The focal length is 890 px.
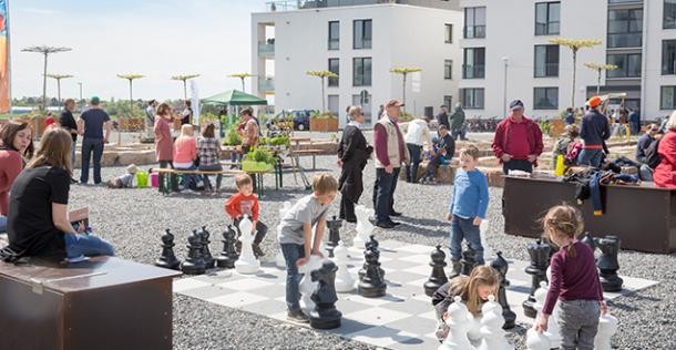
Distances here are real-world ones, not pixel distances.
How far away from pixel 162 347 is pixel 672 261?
642 cm

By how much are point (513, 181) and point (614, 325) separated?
602cm

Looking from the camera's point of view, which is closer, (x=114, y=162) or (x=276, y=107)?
(x=114, y=162)

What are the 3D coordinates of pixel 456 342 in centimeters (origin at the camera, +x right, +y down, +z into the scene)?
(71, 100, 533)

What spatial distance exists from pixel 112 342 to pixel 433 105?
5552 cm

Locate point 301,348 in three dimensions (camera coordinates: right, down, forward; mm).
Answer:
(-251, 1210, 6211)

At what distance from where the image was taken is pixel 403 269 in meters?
9.07

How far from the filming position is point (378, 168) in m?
12.0

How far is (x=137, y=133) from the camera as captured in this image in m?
41.5

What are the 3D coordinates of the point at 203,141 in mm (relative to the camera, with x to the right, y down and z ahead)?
(-2394, -601, 15836)

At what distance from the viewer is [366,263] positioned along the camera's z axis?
7.89 meters

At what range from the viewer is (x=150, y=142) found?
30531 millimetres

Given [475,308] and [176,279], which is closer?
[475,308]

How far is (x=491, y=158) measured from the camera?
21547 millimetres

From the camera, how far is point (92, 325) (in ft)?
15.8

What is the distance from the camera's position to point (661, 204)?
398 inches

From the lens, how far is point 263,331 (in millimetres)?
6633

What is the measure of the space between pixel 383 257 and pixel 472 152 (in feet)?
6.31

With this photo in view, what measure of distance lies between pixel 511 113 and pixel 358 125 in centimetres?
206

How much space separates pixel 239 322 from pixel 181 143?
372 inches

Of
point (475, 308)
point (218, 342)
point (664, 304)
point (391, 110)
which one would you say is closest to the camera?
point (475, 308)

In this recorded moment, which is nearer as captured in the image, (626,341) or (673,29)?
(626,341)

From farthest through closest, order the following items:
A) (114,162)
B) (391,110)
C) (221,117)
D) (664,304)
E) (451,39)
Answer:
(451,39) → (221,117) → (114,162) → (391,110) → (664,304)
